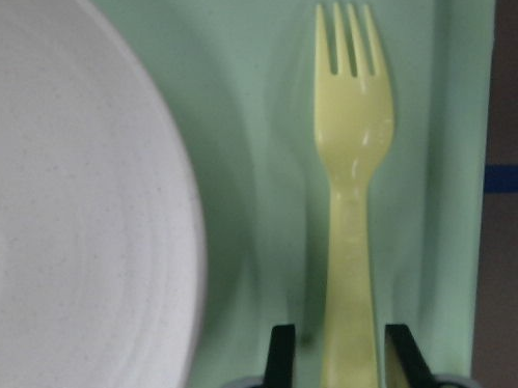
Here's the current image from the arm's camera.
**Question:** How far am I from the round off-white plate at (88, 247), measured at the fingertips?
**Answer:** approximately 8.9 centimetres

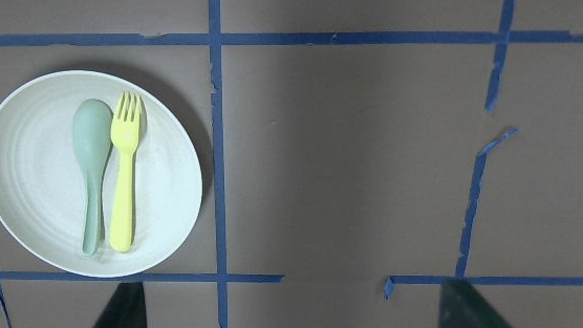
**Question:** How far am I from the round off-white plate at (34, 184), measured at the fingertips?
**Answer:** approximately 37.9 centimetres

